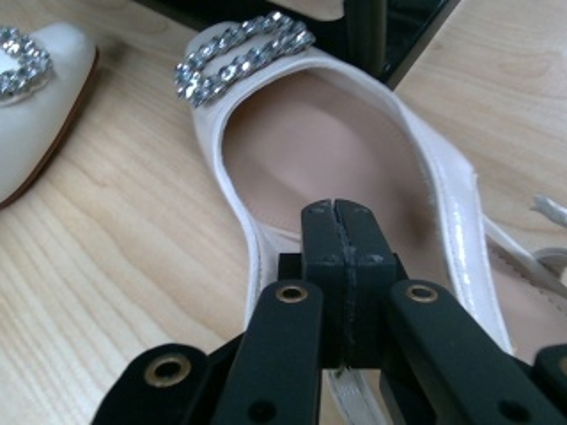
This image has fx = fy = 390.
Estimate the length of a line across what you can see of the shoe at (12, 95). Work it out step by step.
Physical span ≈ 8.7 cm
Edges: (12, 29), (12, 199)
Span in the image = 199 − 29 = 170 px
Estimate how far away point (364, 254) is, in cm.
7.9
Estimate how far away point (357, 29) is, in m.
0.150
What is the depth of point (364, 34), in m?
0.152
